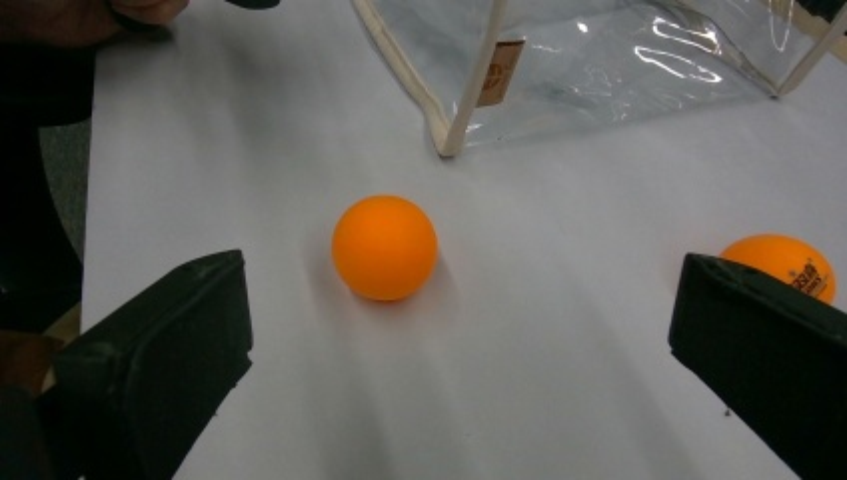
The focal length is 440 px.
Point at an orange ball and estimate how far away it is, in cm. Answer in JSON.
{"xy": [384, 237], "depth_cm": 15.1}
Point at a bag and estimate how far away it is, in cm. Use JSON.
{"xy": [512, 69], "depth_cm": 19.2}
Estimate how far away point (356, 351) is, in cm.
16.2
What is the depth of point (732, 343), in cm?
7.4
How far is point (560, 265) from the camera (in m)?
0.193
